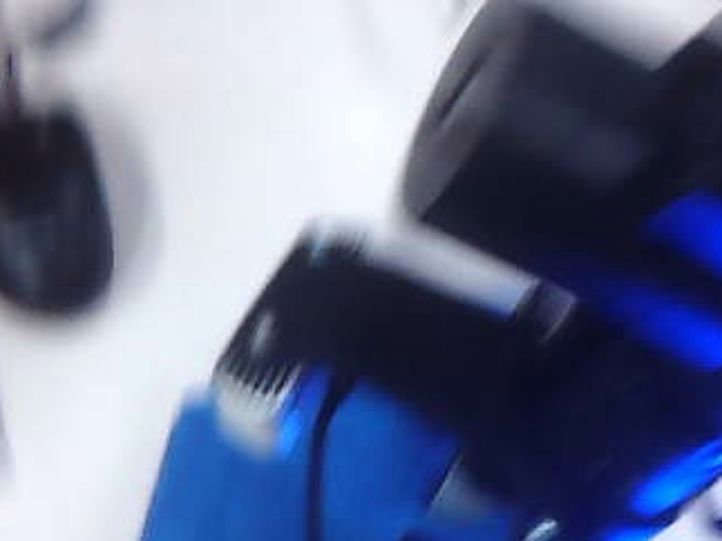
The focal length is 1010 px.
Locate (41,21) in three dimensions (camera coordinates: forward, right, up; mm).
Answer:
(504, -150, 118)

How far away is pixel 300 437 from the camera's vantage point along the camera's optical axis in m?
0.41

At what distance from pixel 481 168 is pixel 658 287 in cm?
4.2

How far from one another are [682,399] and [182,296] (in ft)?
0.91

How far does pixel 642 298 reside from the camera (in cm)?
19.5

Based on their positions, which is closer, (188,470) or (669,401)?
(669,401)

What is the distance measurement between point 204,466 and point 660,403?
0.22m

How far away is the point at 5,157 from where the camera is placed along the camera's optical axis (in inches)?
17.71

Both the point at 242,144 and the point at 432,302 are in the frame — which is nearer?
the point at 432,302

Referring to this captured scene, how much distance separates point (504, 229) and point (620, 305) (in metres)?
0.03

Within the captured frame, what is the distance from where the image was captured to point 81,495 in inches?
16.89

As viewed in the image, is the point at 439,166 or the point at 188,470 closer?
the point at 439,166

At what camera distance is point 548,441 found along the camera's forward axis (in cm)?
25.7

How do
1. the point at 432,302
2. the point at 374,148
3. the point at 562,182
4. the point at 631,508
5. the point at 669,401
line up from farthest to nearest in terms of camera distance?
the point at 374,148
the point at 432,302
the point at 631,508
the point at 669,401
the point at 562,182

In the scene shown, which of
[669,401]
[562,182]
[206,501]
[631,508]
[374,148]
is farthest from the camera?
[374,148]

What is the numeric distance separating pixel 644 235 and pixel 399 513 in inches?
9.59

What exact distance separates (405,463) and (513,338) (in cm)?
14.4

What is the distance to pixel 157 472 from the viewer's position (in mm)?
431

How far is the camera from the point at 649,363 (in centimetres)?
22.5

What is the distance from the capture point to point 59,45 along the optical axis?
1.649 ft

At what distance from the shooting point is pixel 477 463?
275mm

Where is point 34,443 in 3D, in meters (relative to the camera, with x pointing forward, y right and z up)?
(0.437, -0.134, -0.072)

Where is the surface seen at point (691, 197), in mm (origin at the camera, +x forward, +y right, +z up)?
(179, 60, 13)
